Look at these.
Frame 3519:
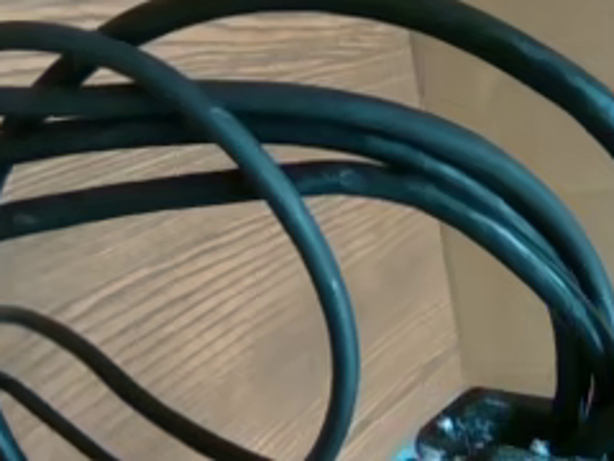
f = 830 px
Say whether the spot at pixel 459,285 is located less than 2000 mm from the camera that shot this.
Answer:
Yes.
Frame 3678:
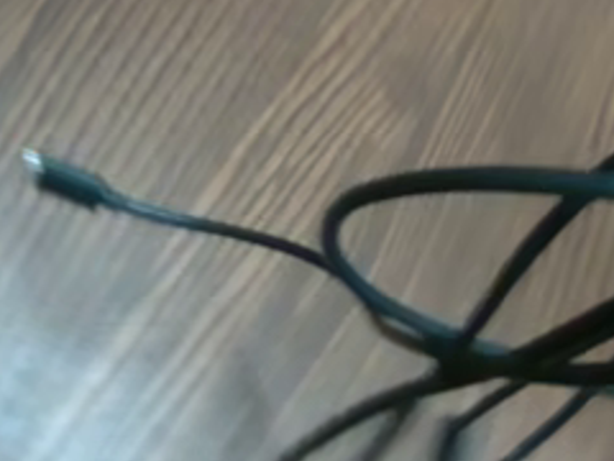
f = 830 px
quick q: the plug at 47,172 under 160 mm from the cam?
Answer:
No.
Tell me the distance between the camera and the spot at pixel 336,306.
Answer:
It's about 405 mm away.
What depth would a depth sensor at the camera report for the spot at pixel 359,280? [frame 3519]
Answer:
Looks like 711 mm.
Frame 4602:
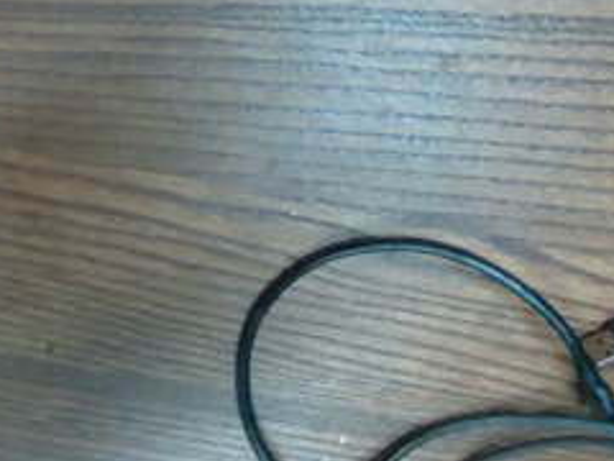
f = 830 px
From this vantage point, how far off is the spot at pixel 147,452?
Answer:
Close to 303 mm.
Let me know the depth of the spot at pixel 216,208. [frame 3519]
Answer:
I'd estimate 570 mm.
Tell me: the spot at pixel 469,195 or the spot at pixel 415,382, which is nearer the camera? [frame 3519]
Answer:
The spot at pixel 469,195, it seems.
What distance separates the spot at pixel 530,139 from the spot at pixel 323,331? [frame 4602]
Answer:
~101 mm
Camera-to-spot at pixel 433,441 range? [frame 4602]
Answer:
Around 316 mm.
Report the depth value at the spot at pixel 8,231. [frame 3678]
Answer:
The camera is 365 mm from the spot at pixel 8,231.
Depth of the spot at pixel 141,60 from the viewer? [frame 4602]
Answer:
281 mm.
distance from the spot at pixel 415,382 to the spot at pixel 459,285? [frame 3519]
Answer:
It's about 115 mm.
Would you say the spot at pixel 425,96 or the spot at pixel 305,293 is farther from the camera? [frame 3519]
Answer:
Looks like the spot at pixel 425,96.
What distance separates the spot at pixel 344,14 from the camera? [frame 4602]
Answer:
Its depth is about 287 mm.
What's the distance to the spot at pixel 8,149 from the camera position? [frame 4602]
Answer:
Around 280 mm.
